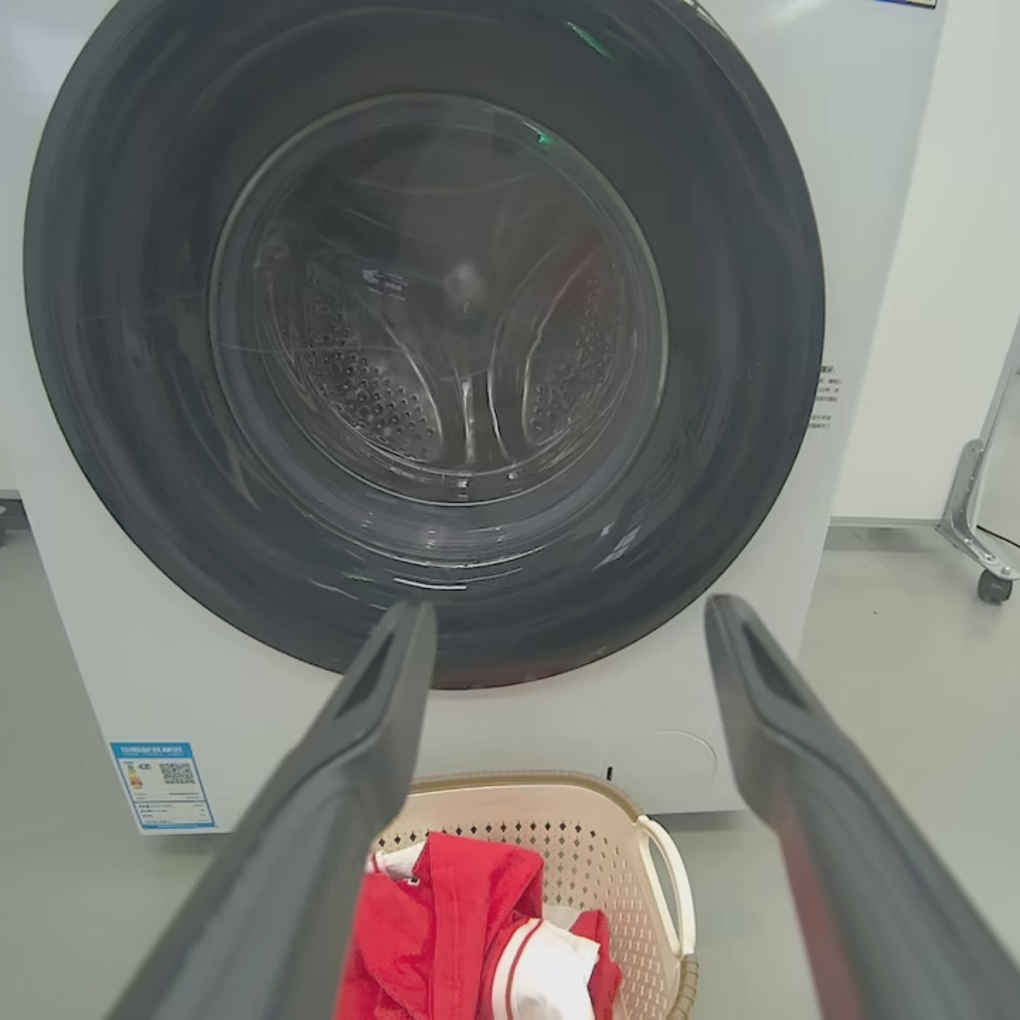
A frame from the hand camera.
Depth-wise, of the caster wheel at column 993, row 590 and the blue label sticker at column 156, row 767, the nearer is the blue label sticker.
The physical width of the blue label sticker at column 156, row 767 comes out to 6.5 centimeters.
